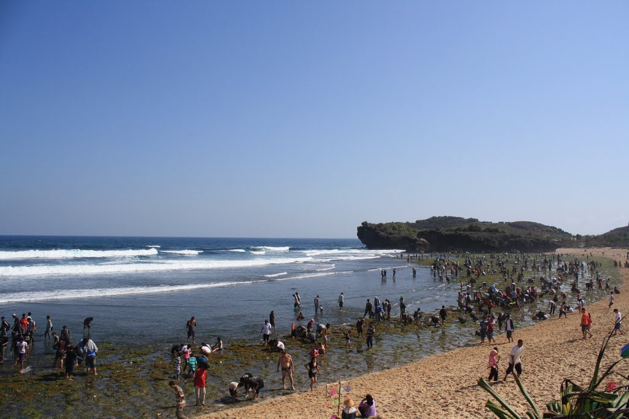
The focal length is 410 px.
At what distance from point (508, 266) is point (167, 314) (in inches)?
1903

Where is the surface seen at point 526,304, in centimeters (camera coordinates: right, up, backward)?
(1514, -677, -2914)

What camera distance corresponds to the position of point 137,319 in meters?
22.8

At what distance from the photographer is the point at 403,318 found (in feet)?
77.0

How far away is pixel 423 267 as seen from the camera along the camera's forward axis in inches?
2370

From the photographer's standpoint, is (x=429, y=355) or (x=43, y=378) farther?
(x=429, y=355)

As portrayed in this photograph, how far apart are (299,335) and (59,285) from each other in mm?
25086

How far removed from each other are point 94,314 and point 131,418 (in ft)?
48.0

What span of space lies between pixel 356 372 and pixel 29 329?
13892 millimetres

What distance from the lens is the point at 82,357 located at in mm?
14758

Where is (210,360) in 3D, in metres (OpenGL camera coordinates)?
(-4.08, -5.93, -15.99)

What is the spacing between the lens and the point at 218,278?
4197cm

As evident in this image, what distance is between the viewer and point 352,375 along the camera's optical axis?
1482cm

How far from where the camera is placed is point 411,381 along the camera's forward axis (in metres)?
13.6

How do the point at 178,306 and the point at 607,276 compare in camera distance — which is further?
the point at 607,276

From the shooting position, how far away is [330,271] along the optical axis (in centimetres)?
5131

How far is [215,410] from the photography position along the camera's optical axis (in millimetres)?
11719

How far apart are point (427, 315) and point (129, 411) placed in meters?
18.2

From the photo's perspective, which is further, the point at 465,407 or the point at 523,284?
the point at 523,284

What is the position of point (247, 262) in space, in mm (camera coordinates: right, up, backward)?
(-10454, -8163, -63500)

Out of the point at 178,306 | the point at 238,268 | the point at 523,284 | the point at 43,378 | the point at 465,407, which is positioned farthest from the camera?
the point at 238,268

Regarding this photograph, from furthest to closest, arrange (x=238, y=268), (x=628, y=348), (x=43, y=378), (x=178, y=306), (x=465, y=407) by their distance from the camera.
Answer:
(x=238, y=268) > (x=178, y=306) > (x=43, y=378) > (x=465, y=407) > (x=628, y=348)

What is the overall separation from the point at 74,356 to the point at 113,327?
24.7 ft
